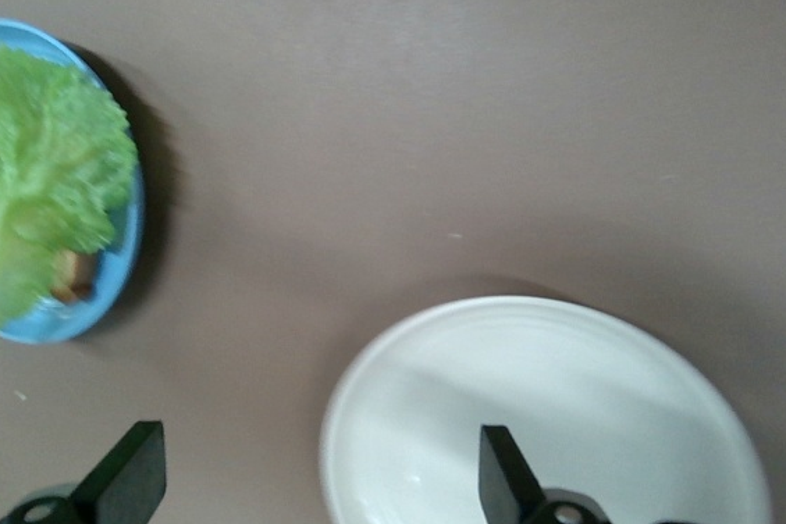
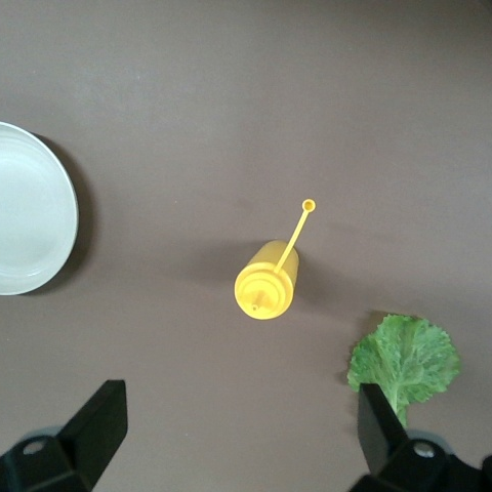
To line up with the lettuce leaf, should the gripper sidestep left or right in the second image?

right

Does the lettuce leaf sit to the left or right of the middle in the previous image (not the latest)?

left

